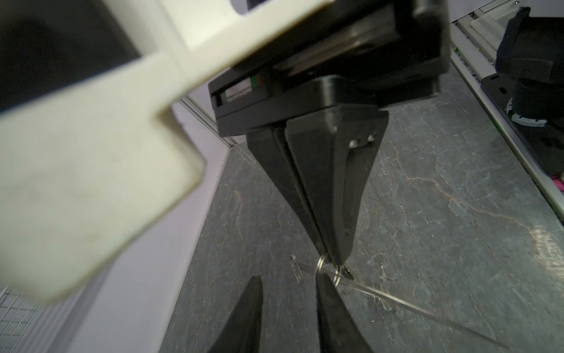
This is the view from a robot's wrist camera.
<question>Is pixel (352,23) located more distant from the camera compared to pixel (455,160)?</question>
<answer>No</answer>
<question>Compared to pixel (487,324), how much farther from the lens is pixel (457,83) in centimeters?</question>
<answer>17.1</answer>
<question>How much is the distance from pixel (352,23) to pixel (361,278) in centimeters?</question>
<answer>32.8</answer>
